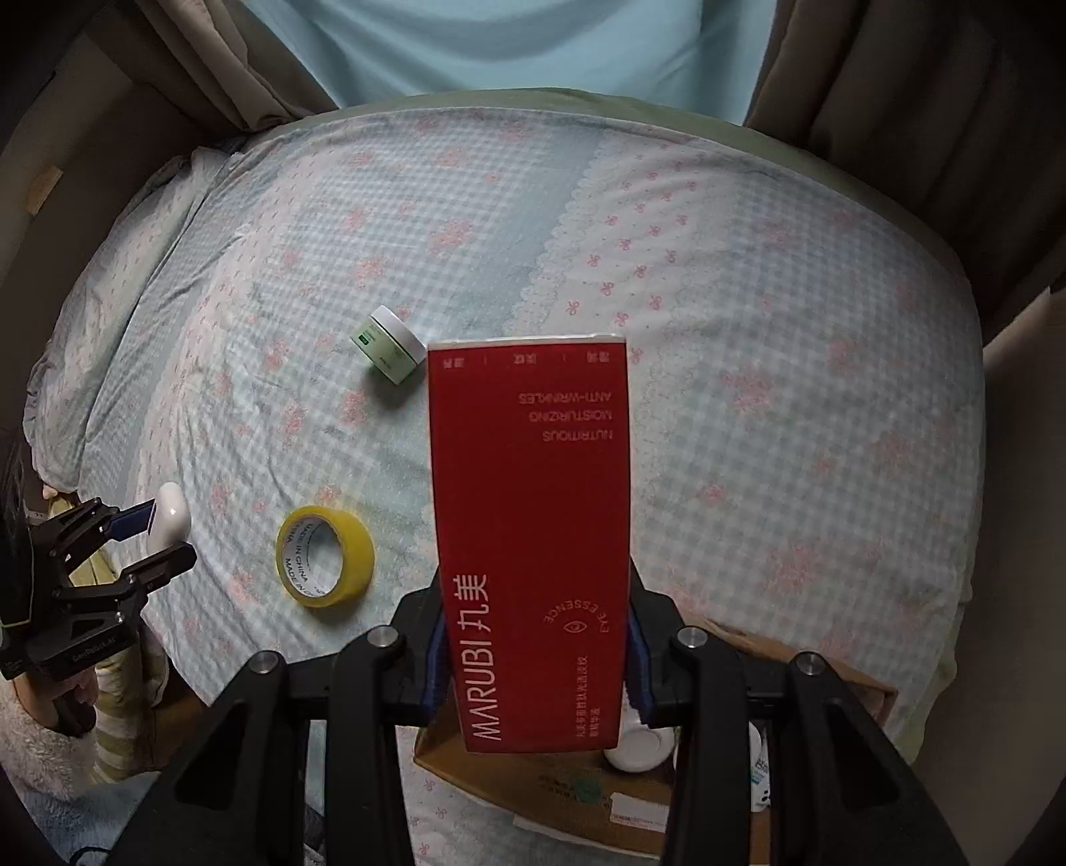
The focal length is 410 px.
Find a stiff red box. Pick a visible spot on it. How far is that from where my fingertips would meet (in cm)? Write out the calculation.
Where the fingertips would meet: pixel (537, 568), depth ≈ 12.9 cm
Stiff red box: pixel (527, 419), depth ≈ 8.1 cm
Forward = object depth − fingertip depth = 8.1 − 12.9 = -4.8 cm
Right of the fingertips ≈ -0.2 cm
Down from the fingertips ≈ -4.4 cm
Total distance = √(forward² + right² + down²) = √((-4.8)² + (-0.2)² + (-4.4)²) = 6.5 cm
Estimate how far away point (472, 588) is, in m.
0.084
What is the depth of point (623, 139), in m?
0.394
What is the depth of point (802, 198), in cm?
34.0
